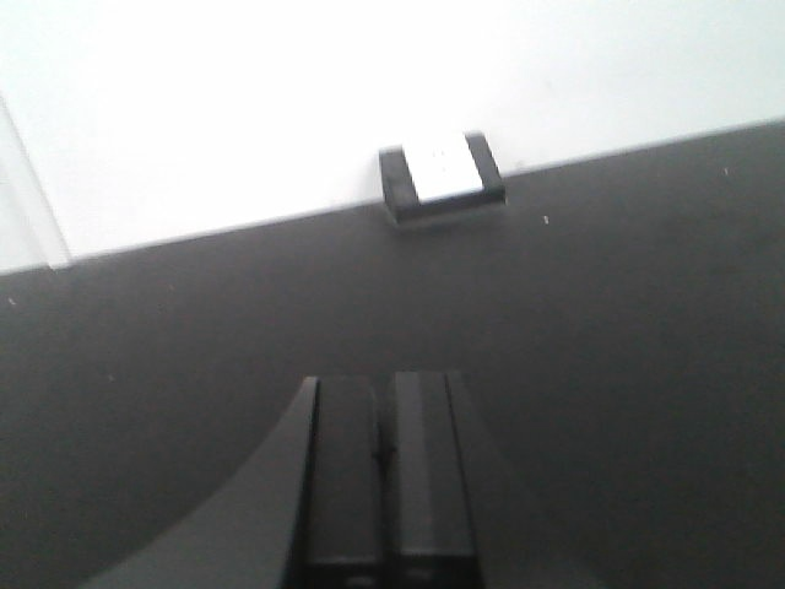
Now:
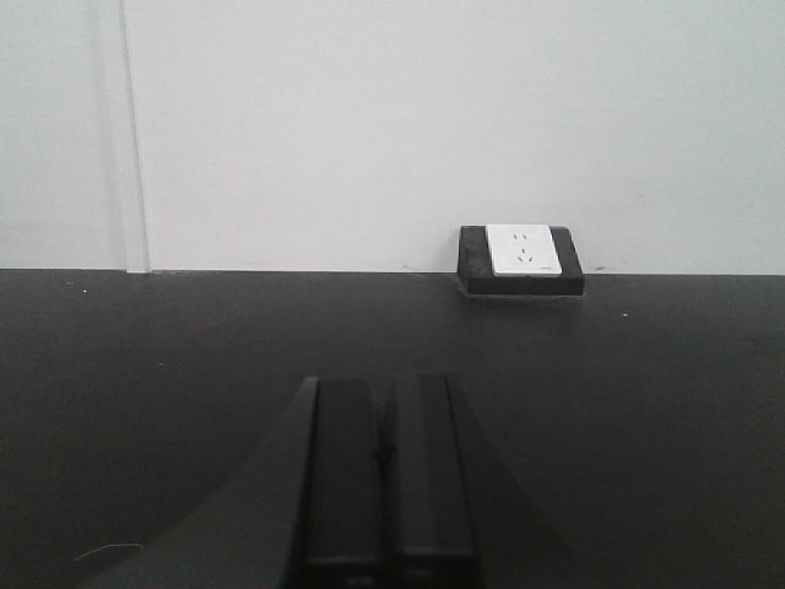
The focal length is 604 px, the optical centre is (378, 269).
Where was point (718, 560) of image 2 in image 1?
[639, 476]
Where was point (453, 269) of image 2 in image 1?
[379, 196]
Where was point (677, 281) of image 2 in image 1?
[594, 165]
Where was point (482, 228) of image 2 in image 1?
[400, 150]
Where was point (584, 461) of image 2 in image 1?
[519, 398]
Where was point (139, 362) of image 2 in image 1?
[87, 379]
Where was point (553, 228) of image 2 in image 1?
[469, 136]
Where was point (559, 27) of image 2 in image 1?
out of view
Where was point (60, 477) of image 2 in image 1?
[41, 529]
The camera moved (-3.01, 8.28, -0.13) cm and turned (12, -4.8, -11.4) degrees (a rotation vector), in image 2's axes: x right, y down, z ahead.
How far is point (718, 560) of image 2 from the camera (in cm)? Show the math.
Match in image 1: (639, 476)
Lens distortion: small
Corrected for the turn = (639, 476) rotated by (-12, 4.8, 11.4) degrees = (668, 706)
Disparity in y = 706 - 560 = 146 px
Pixels from centre = 706 - 269 = 437 px
Depth = (focal length · move down - pixels from centre · move ahead) / disparity = (604 · 8.28 - 437 · (-0.13)) / 146 = (5001.12 - (-56.81)) / 146 = 5057.93 / 146 = 34.6 cm
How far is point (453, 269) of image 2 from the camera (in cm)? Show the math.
Match in image 1: (379, 196)
Lens distortion: small
Corrected for the turn = (379, 196) rotated by (-12, 4.8, 11.4) degrees = (431, 329)
Disparity in y = 329 - 269 = 60 px
Pixels from centre = 329 - 269 = 60 px
Depth = (focal length · move down - pixels from centre · move ahead) / disparity = (604 · 8.28 - 60 · (-0.13)) / 60 = (5001.12 - (-7.8)) / 60 = 5008.92 / 60 = 83.5 cm
